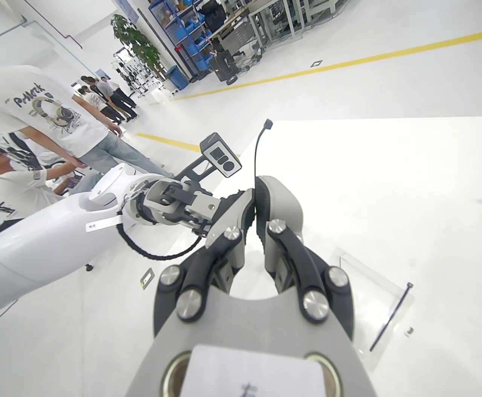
With the gripper opened to 3 feet, will the leafy plant located at (126, 31) fit between the fingers? (Y/N) Y.
Tell me the distance between the white label located at (216, 371) and the leafy plant located at (126, 31). 20.5 feet.
From the camera, how far is the leafy plant located at (126, 31)? 13.1 feet.
